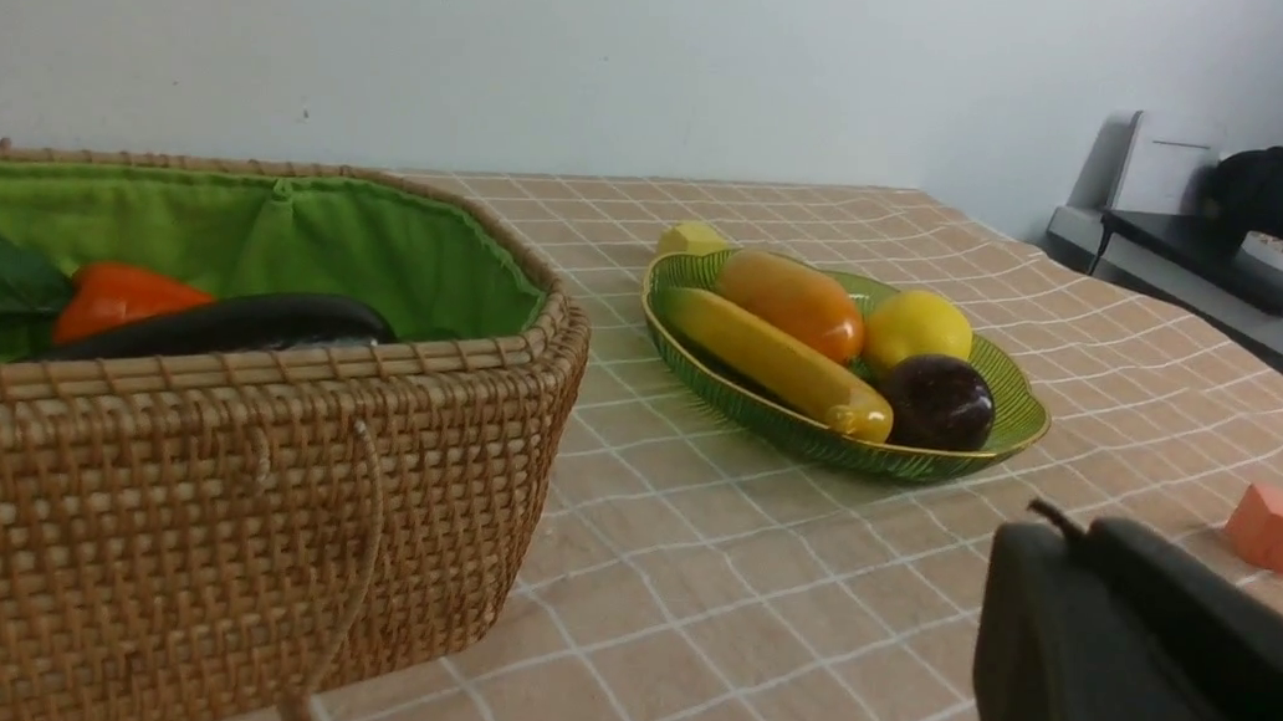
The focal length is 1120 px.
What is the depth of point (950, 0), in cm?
111.1
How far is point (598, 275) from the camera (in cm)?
79.3
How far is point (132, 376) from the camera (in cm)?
30.0
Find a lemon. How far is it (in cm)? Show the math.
Location: (919, 325)
Edges: (866, 339), (966, 319)
Apparent size = √((966 - 866)² + (339 - 319)²) = 102 px
Physical size ≈ 6.3 cm
Distance = focal length × physical size / apparent size = 1120 × 6.3 / 102 = 69.2 cm
